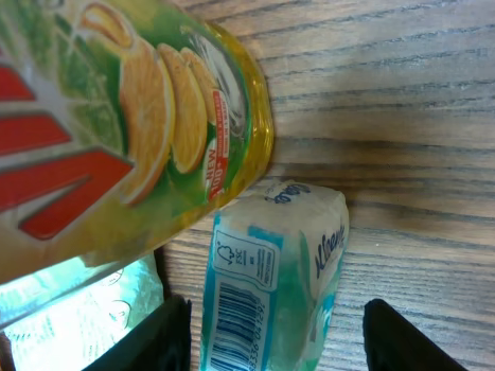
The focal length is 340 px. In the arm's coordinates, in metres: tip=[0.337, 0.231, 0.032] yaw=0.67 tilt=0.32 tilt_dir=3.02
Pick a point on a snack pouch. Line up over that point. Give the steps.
Snack pouch: at (281, 231)
Spot straight below the gripper: (285, 315)
Error right in the image ≈ 0.002 m
Error up in the image ≈ 0.028 m
Image right, in the arm's axes = (cos(yaw), sin(yaw)) = (cos(0.67), sin(0.67)) = (0.784, 0.621)
Image up, in the arm's axes = (-sin(yaw), cos(yaw)) = (-0.621, 0.784)
Move = error right * image right + error up * image up = 0.002 * (0.784, 0.621) + 0.028 * (-0.621, 0.784) = (-0.016, 0.023) m
Goal = tip + move = (0.337, 0.231) + (-0.016, 0.023) = (0.321, 0.254) m
Distance to move = sqrt((-0.016)^2 + 0.023^2) = 0.028 m
Lined up to begin with (within 0.02 m)? 0.028 >= 0.02, so no
